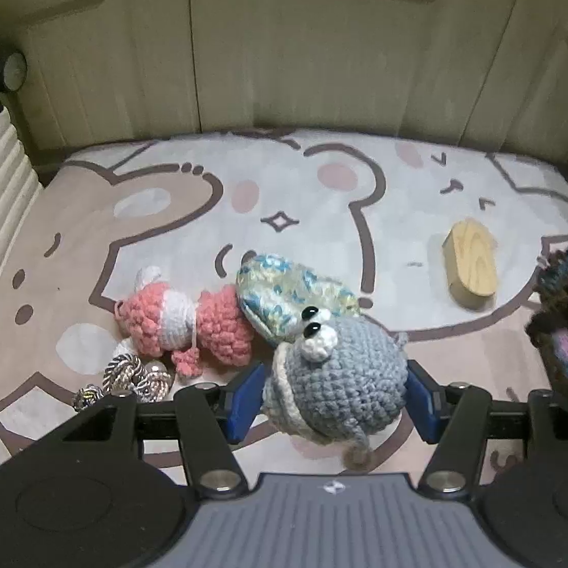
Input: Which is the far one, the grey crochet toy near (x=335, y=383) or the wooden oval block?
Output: wooden oval block
